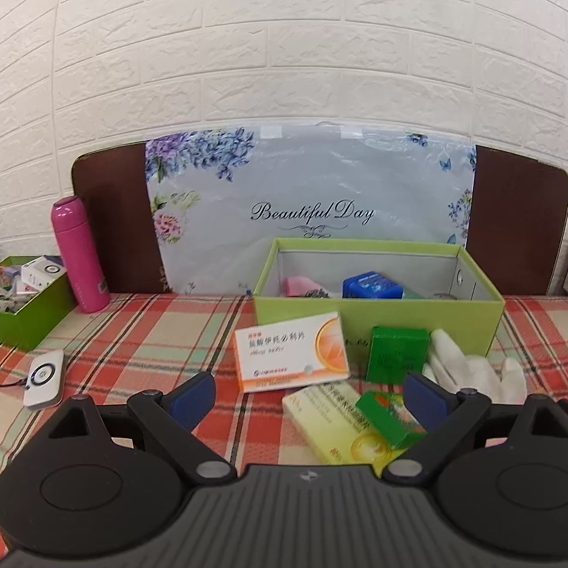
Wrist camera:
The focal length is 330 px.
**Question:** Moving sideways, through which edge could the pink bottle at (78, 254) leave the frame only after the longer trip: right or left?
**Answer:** right

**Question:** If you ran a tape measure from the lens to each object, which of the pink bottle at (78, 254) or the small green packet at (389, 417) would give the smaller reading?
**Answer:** the small green packet

